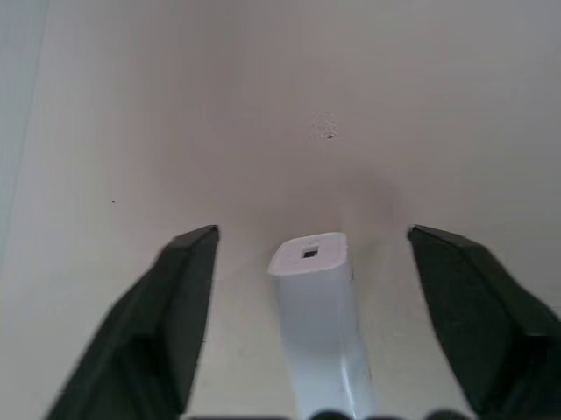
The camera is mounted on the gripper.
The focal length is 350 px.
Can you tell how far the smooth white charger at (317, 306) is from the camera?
98 millimetres.

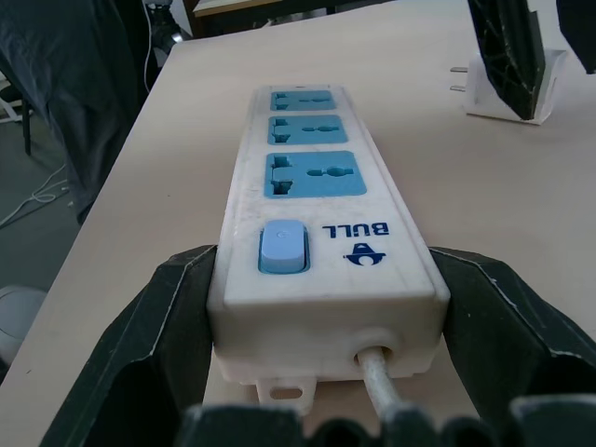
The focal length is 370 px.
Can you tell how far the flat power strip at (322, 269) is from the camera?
86 millimetres.

